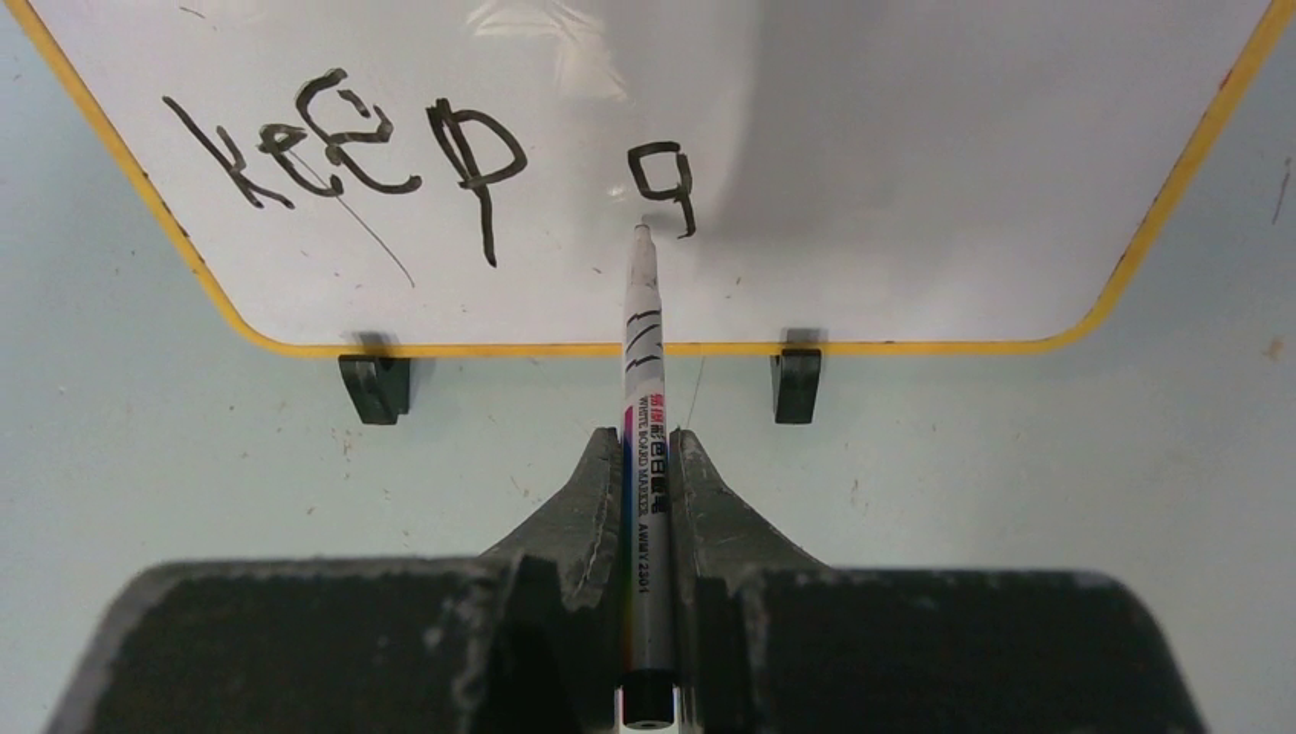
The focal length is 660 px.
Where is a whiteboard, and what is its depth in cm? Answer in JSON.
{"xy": [929, 144], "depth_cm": 16.0}
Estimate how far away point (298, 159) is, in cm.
17.6
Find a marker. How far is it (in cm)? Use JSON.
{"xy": [645, 513], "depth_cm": 9.5}
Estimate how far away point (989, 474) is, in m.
0.239
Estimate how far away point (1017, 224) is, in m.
0.175
